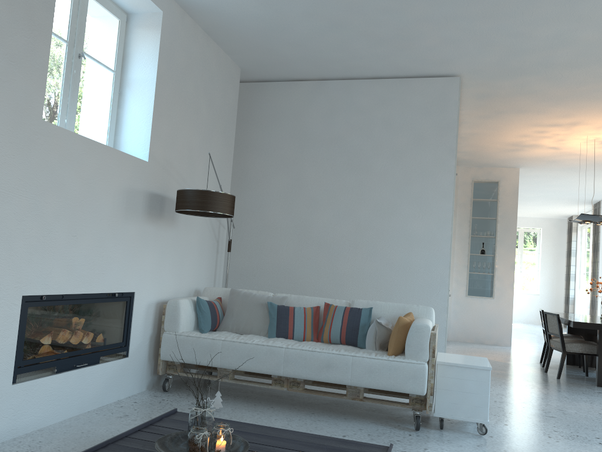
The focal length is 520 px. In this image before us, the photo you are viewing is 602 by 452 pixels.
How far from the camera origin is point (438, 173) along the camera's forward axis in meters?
5.41

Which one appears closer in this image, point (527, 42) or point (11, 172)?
point (11, 172)

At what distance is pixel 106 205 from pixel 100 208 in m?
0.06

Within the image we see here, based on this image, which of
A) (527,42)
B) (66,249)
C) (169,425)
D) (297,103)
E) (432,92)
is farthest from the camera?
(297,103)

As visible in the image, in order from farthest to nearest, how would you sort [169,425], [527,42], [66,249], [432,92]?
[432,92], [527,42], [66,249], [169,425]

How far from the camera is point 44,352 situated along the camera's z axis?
3.18m

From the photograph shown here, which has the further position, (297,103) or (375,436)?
(297,103)

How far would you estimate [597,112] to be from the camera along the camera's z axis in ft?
20.6

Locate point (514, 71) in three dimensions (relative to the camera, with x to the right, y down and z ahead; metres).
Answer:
(2.15, -1.62, 5.26)

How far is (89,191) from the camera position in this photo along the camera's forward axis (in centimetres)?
347

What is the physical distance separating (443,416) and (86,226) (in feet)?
9.24

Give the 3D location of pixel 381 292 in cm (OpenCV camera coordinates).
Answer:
(85, 63, 546)

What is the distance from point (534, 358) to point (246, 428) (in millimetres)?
6577

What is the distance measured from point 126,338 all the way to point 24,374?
91 centimetres

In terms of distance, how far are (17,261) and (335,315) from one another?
243 centimetres

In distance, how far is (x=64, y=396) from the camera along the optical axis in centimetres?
335

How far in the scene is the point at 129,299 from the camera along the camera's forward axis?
3993mm

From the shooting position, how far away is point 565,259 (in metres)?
15.7

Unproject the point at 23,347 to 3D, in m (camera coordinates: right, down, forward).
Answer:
(-1.60, 0.66, 3.01)

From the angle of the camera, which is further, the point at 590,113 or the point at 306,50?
the point at 590,113

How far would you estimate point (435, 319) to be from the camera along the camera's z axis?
5.29m

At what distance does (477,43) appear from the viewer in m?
4.71

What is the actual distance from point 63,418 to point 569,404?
14.5ft
